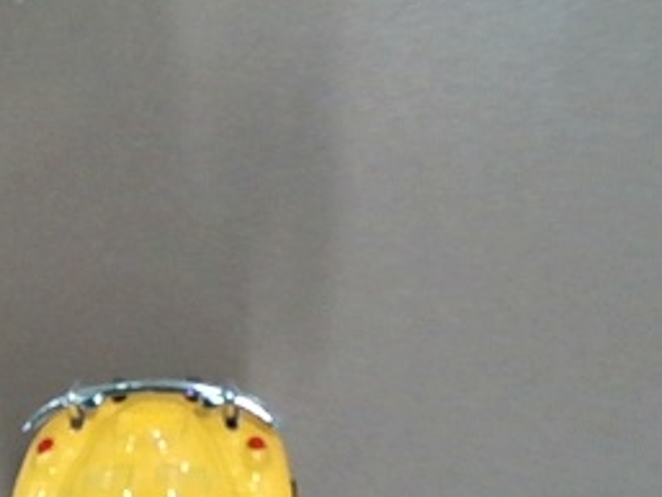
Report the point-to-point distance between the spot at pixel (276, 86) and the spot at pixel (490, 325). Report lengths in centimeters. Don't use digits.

Six centimetres.

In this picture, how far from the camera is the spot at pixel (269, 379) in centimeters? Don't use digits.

Twenty centimetres.

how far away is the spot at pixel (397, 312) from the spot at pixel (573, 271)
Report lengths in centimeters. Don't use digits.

Four centimetres.

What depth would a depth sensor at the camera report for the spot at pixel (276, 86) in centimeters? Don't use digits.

Nineteen centimetres.

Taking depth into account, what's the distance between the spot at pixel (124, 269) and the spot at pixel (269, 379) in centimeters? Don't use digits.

Four centimetres.

